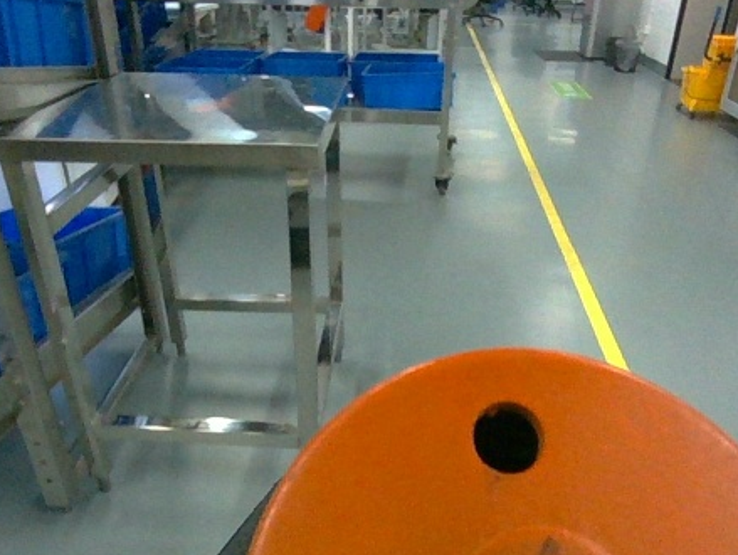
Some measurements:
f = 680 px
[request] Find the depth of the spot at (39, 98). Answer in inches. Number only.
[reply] 52.0
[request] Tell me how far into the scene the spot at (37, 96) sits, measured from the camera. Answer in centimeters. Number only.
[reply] 131.6
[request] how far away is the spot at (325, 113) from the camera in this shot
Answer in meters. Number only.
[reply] 1.311
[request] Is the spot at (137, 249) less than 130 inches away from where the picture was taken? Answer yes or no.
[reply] Yes.
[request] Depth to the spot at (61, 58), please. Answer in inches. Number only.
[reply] 61.3
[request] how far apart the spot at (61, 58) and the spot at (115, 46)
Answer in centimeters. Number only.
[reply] 13.1
